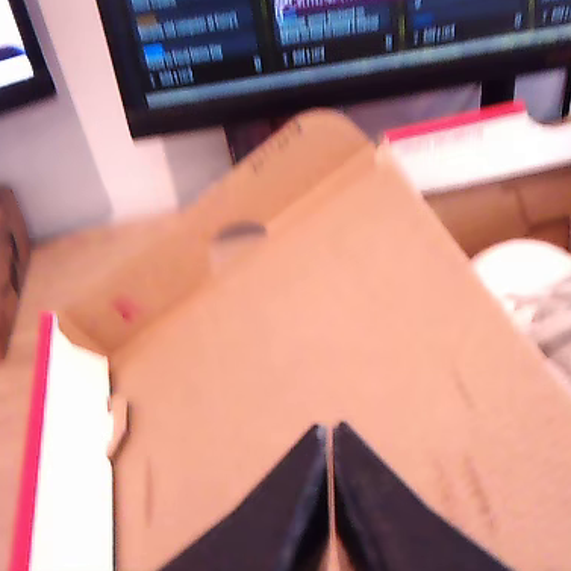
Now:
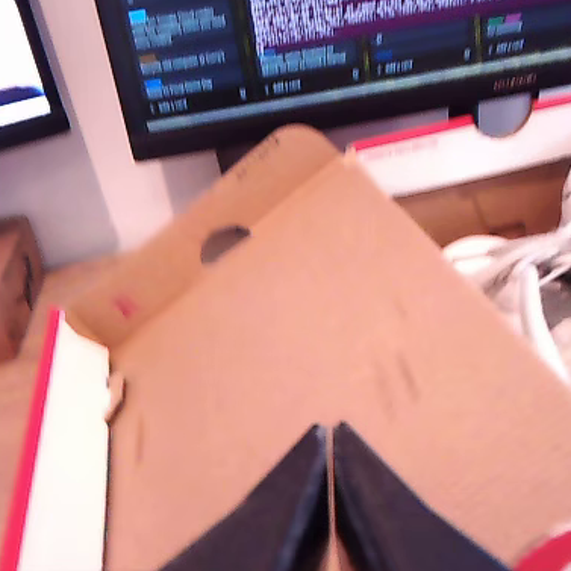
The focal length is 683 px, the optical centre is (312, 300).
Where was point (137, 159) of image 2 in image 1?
[134, 136]
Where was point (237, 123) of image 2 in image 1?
[250, 98]
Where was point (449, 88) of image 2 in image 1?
[495, 60]
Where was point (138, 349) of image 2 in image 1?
[141, 360]
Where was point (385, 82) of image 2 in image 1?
[422, 52]
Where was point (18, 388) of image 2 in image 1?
[10, 399]
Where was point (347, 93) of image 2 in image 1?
[378, 64]
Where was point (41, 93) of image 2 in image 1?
[21, 51]
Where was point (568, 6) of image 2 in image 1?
out of view
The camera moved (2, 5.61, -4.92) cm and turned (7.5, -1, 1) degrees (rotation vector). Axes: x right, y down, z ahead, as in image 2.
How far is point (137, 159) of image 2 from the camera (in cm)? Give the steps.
In image 1: (134, 136)
Lens distortion: small
With the camera's turn undone = (134, 136) rotated by (-7.5, 1, -1) degrees = (148, 232)
Parallax in y = 232 - 159 = 73 px
Pixels from centre = 232 - 300 = -68 px
Depth = (focal length * move down - pixels from centre * move ahead) / parallax = (683 * 5.61 - (-68) * (-4.92)) / 73 = (3831.63 - 334.56) / 73 = 3497.07 / 73 = 47.9 cm
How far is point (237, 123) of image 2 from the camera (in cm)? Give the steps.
In image 1: (250, 98)
Lens distortion: small
With the camera's turn undone = (250, 98) rotated by (-7.5, 1, -1) degrees = (261, 193)
Parallax in y = 193 - 123 = 70 px
Pixels from centre = 193 - 300 = -107 px
Depth = (focal length * move down - pixels from centre * move ahead) / parallax = (683 * 5.61 - (-107) * (-4.92)) / 70 = (3831.63 - 526.44) / 70 = 3305.19 / 70 = 47.2 cm
